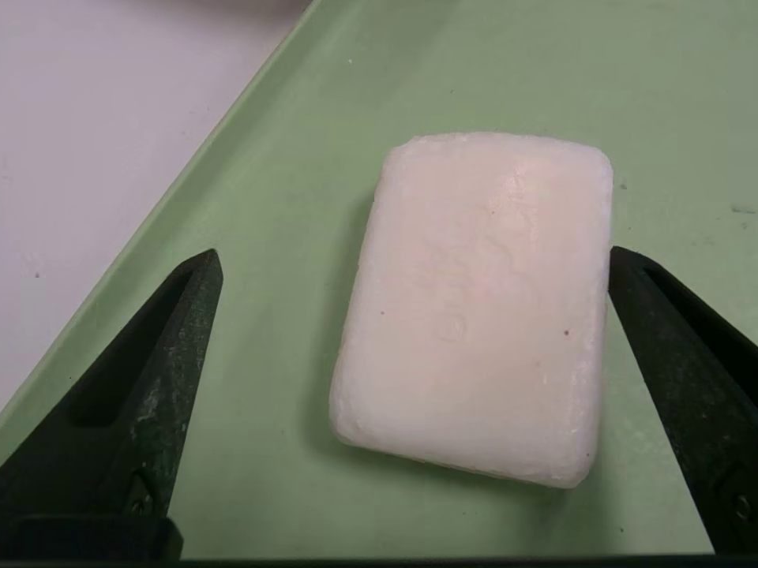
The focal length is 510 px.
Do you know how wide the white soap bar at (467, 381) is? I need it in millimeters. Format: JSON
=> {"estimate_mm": 57}
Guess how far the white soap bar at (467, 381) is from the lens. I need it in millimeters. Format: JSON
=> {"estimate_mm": 109}
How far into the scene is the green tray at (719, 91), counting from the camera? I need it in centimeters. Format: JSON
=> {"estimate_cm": 16.3}
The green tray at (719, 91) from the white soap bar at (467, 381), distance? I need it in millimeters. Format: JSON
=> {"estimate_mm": 134}
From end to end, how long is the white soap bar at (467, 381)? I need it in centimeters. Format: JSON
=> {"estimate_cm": 8.1}
